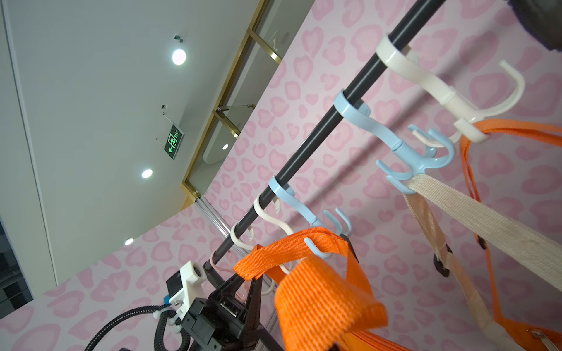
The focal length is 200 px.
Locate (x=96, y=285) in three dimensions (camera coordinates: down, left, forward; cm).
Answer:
(32.4, 58.6, 61.2)

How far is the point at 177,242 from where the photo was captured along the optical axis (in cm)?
78.0

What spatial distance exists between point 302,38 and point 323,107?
20.8 centimetres

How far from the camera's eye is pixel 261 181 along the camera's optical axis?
0.723 m

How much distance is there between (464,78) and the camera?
430 mm

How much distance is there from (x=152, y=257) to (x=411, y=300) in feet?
2.797

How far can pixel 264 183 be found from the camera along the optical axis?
717 millimetres

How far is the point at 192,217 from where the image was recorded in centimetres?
85.0

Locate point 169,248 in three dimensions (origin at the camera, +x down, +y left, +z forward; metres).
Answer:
(0.269, 0.445, 0.758)

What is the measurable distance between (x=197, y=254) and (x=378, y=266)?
666mm

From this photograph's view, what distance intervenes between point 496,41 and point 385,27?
222 millimetres

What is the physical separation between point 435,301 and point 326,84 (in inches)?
24.62

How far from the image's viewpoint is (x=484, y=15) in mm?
404

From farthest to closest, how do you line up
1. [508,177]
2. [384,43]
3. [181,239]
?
[181,239], [508,177], [384,43]

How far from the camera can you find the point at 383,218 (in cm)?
55.4

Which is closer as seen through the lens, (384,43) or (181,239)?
(384,43)

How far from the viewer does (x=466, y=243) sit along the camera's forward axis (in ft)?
1.590

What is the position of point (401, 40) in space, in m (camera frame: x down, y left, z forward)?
(-0.115, -0.108, 0.182)

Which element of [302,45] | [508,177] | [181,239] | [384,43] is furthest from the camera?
[181,239]

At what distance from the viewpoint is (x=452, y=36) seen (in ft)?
1.416

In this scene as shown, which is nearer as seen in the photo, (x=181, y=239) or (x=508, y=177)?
(x=508, y=177)

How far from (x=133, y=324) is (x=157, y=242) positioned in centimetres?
23.8
